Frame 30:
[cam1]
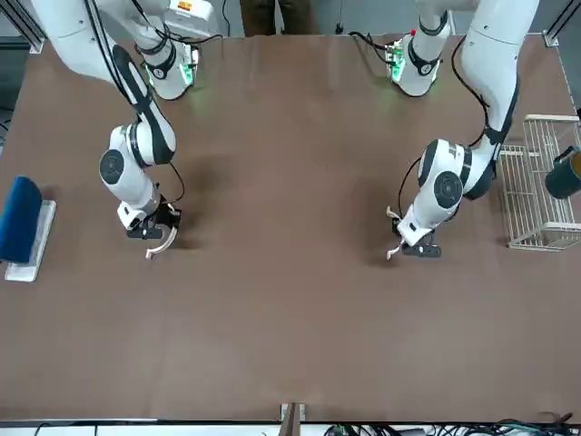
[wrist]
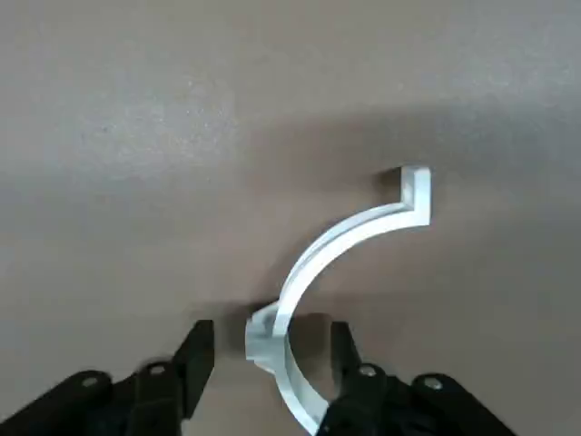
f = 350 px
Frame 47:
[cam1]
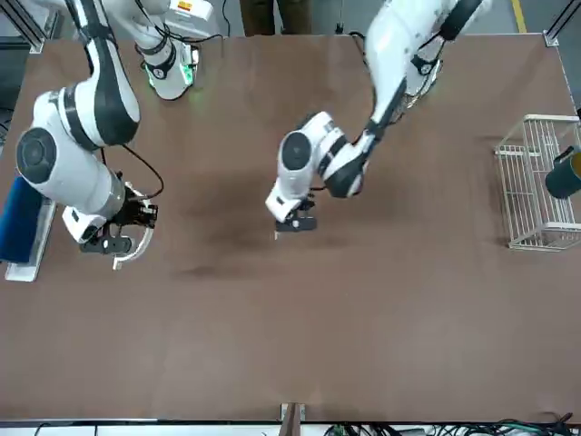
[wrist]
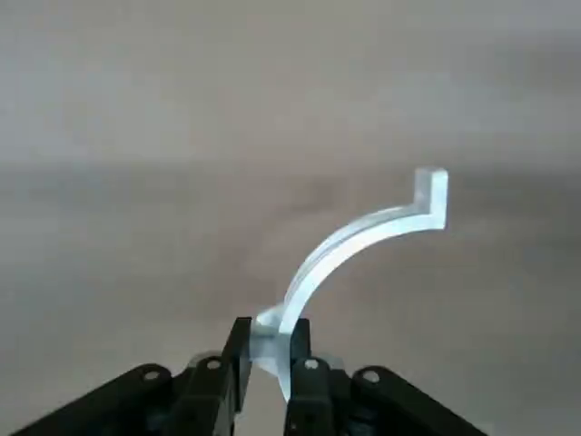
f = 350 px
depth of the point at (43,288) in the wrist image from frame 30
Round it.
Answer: 16 centimeters
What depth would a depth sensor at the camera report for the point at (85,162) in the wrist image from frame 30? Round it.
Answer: 15 centimeters
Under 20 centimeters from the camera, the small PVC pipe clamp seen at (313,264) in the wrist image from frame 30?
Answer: Yes
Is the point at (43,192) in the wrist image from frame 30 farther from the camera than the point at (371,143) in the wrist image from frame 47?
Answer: No
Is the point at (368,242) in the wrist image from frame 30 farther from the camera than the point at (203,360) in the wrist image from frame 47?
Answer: Yes
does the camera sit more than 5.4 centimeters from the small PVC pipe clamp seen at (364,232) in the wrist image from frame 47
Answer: Yes
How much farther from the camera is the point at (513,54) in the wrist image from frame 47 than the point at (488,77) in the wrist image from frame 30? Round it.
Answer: 7 centimeters
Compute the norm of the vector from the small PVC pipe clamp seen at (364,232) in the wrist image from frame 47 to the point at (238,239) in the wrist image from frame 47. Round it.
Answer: 10 centimeters
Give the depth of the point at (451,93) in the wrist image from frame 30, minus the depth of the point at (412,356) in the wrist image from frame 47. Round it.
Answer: -11 centimeters
